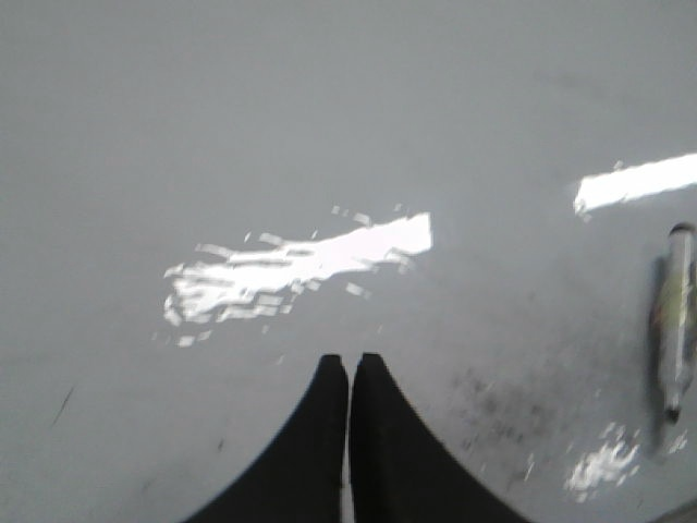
### What's the z-distance of the spot at pixel (611, 300) from the camera? Measure in cm.
32.9

### Which one is farther, camera-wise: the spot at pixel (70, 445) or the spot at pixel (429, 357)?
spot at pixel (429, 357)

### The spot at pixel (70, 445) is how far from the spot at pixel (658, 238)? Measure in cm.
36.4

### What depth would a depth sensor at the camera report for the spot at pixel (586, 204)? Measure in cm.
36.7

### Depth-wise, how much farther is the spot at pixel (509, 68) than the spot at pixel (658, 238)? Measure in cm.
5.9

